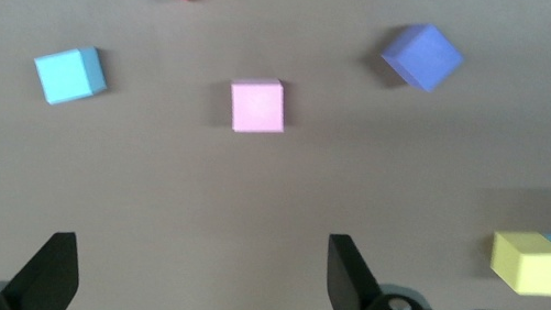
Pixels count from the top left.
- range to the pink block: 54 centimeters
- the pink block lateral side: Right
